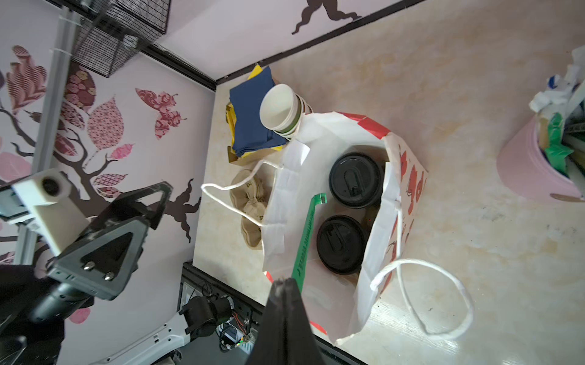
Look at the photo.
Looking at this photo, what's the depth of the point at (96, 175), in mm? It's roughly 635 mm from the lens.
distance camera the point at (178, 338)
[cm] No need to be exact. It's roughly 49 cm from the lens.
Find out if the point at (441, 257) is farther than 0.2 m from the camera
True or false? true
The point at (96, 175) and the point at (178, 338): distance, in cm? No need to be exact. roughly 51 cm
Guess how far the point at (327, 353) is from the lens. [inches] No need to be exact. Estimated at 18 in.
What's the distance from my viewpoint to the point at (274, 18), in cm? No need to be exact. It's roughly 58 cm from the lens.
